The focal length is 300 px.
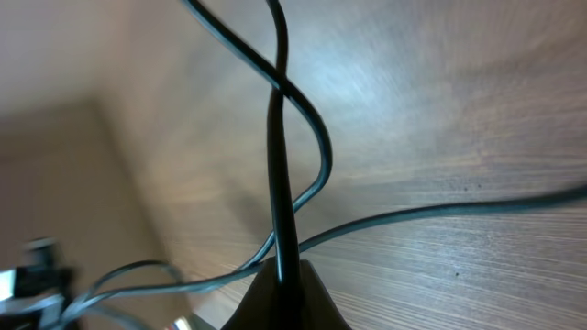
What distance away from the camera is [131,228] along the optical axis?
0.960 metres

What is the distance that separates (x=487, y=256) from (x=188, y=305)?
1058 mm

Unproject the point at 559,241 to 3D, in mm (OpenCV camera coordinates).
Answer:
(151, 43, 165)

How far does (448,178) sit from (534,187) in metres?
0.045

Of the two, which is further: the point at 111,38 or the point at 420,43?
the point at 111,38

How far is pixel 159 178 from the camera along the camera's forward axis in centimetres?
71.5

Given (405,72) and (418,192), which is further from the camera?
(418,192)

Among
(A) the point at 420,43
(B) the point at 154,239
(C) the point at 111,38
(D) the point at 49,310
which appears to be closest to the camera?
(A) the point at 420,43

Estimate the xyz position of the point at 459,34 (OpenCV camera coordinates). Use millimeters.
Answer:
(93, -72, 163)

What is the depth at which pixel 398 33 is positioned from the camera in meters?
0.186

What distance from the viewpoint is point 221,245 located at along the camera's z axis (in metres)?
0.568

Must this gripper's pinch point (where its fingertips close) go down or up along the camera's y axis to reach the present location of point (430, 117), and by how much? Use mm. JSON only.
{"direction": "up", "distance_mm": 65}

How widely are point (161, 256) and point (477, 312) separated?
990 millimetres

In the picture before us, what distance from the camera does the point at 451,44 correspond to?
0.167 m

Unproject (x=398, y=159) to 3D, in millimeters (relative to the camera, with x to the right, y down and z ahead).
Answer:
(80, -3, 220)

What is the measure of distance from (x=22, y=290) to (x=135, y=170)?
533 mm

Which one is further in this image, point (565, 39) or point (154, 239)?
point (154, 239)

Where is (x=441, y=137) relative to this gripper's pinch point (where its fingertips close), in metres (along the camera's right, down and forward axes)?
(0.098, -0.052, 0.097)

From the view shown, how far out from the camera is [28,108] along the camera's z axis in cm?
83.0

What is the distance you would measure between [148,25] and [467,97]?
1.476ft

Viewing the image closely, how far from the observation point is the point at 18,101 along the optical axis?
2.525ft

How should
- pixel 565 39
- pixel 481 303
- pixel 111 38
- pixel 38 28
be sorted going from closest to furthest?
pixel 565 39 < pixel 481 303 < pixel 38 28 < pixel 111 38

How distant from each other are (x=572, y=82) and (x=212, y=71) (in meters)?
0.327

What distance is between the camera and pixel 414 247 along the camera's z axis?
24.0 cm

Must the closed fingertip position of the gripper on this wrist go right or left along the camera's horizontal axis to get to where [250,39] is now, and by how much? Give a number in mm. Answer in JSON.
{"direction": "left", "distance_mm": 38}

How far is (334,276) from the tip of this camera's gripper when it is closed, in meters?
0.263

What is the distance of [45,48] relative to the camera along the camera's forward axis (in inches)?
23.02
